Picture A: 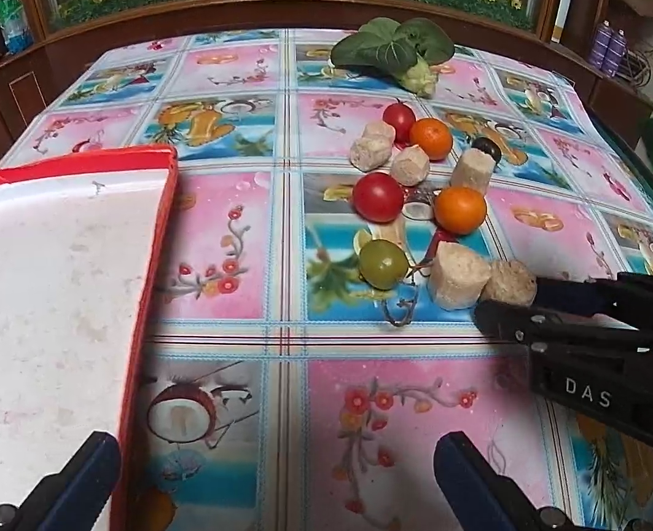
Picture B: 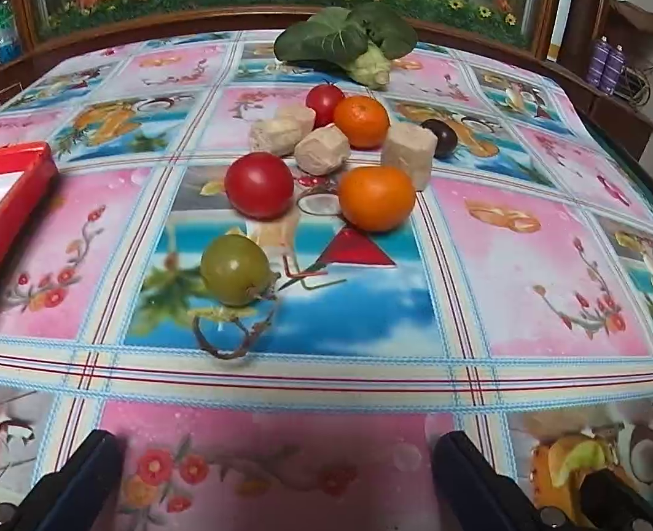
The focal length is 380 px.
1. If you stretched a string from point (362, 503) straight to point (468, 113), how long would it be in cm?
Roughly 35.2 centimeters.
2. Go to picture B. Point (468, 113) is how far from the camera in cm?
Approximately 33.5 centimeters.
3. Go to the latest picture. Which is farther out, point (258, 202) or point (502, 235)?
Farther: point (502, 235)
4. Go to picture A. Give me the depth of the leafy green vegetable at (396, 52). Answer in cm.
36.7 centimeters, roughly.
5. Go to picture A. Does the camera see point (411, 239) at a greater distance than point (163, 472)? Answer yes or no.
Yes
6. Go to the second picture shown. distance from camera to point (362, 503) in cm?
Roughly 9.5 centimeters from the viewpoint.
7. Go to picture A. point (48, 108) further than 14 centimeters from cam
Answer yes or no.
Yes
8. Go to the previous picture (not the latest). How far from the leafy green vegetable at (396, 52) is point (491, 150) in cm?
approx 16.9 centimeters
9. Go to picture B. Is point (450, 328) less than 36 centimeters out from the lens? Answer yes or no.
Yes
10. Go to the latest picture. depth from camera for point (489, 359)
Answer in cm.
About 13.7 centimeters from the camera.
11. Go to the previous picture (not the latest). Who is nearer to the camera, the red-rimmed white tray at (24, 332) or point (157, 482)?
The nearer one is point (157, 482).
